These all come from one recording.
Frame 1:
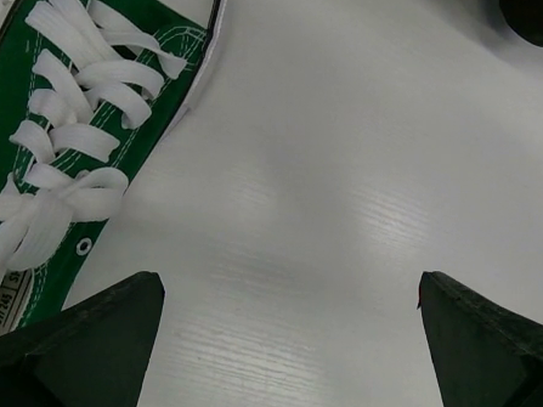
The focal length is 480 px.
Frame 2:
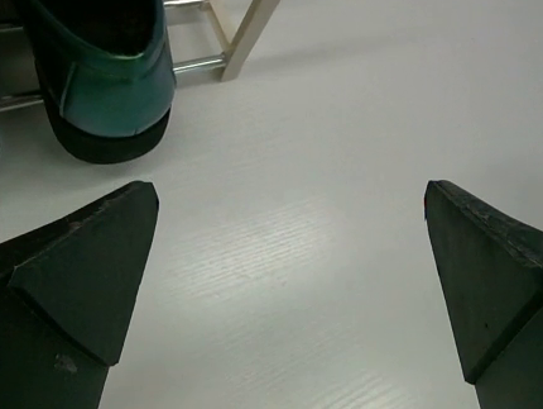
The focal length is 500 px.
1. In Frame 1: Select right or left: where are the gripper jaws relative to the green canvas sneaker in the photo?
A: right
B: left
A
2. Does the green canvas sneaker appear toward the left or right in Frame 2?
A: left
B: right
A
